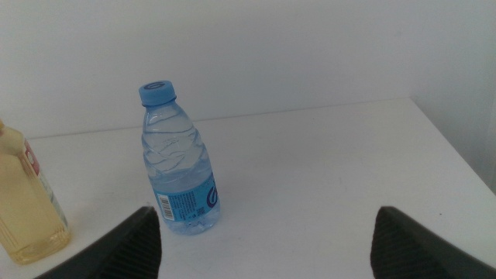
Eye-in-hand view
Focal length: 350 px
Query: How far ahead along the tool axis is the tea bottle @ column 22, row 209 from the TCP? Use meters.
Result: 0.211 m ahead.
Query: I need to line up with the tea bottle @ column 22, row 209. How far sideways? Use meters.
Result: Approximately 0.237 m left.
